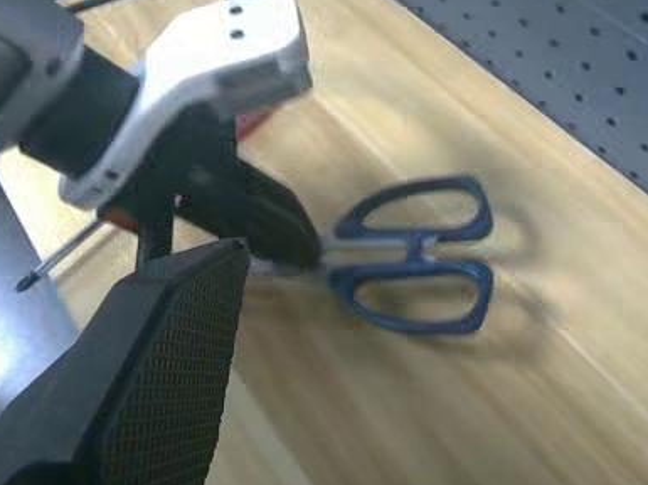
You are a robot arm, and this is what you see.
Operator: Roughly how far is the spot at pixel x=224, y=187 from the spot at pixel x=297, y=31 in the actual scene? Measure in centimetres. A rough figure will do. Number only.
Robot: 7
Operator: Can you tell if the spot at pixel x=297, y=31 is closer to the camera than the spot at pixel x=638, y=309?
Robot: yes
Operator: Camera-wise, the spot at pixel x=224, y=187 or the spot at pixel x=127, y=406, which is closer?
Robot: spot at pixel x=127, y=406
